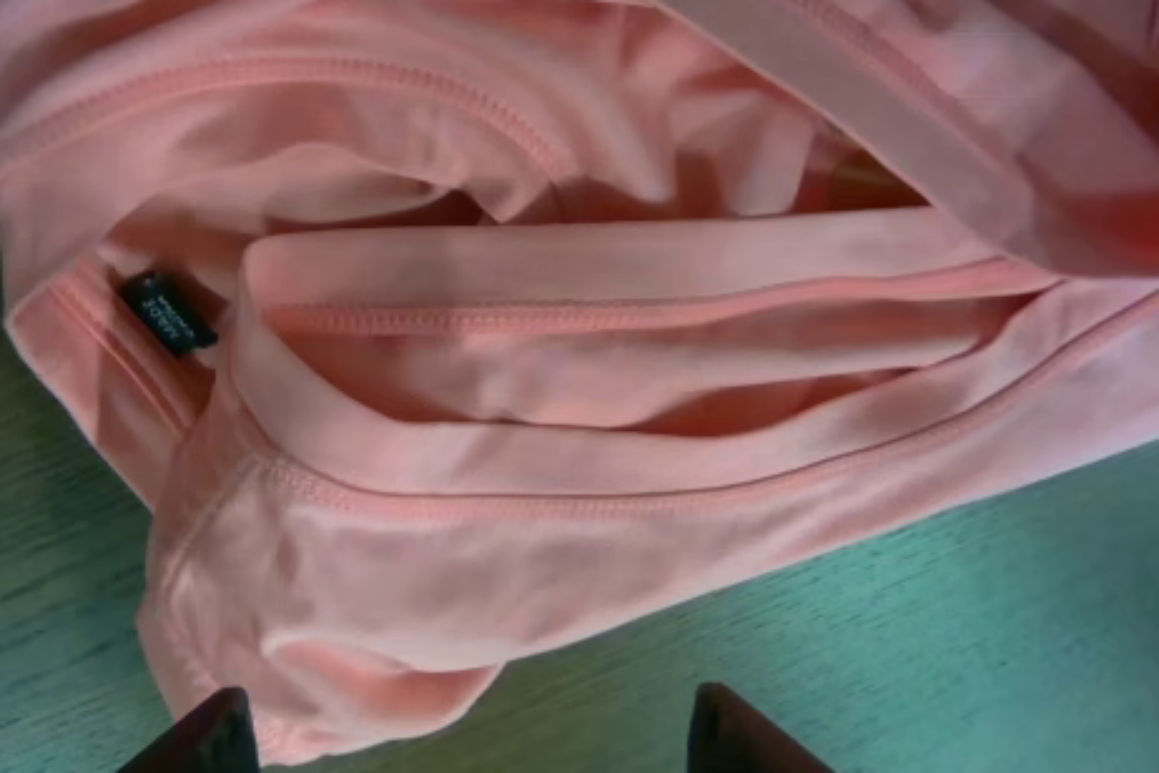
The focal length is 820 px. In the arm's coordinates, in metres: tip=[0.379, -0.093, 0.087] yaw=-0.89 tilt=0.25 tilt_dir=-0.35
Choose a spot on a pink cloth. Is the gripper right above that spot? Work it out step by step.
Pink cloth: pixel (696, 274)
Going straight down, the gripper lands at: (402, 506)
Error right in the image ≈ 0.062 m
Error up in the image ≈ 0.041 m
Image right, in the arm's axes = (cos(yaw), sin(yaw)) = (cos(-0.89), sin(-0.89)) = (0.629, -0.777)
Image up, in the arm's axes = (-sin(yaw), cos(yaw)) = (0.777, 0.629)
Move = error right · image right + error up · image up = 0.062 · (0.629, -0.777) + 0.041 · (0.777, 0.629) = (0.071, -0.022) m
New position = tip + move = (0.379, -0.093) + (0.071, -0.022) = (0.450, -0.115) m
Length of the move = √(0.071² + (-0.022)²) = 0.074 m
Lined up (within 0.02 m)? 0.074 ≥ 0.02, so no
